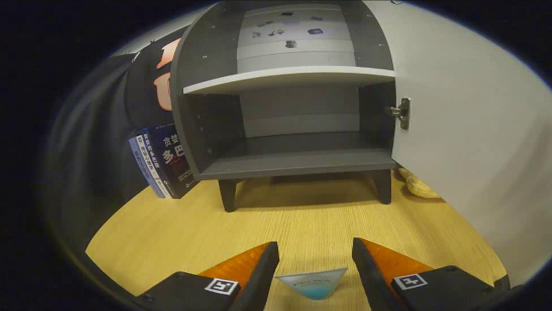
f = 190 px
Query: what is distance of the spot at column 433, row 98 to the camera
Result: About 14.5 centimetres.
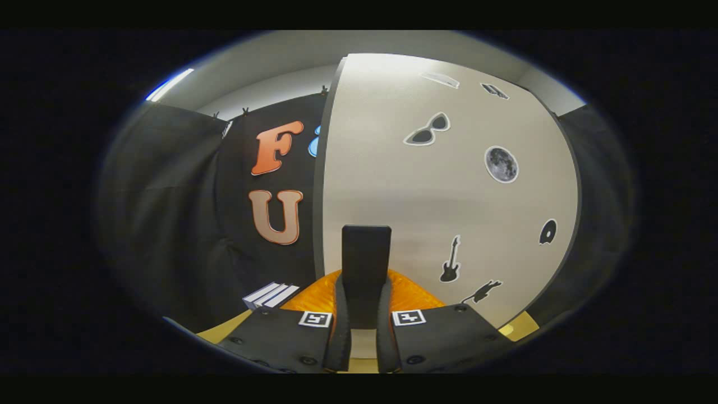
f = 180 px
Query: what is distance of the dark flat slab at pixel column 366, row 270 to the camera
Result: About 10.9 centimetres.
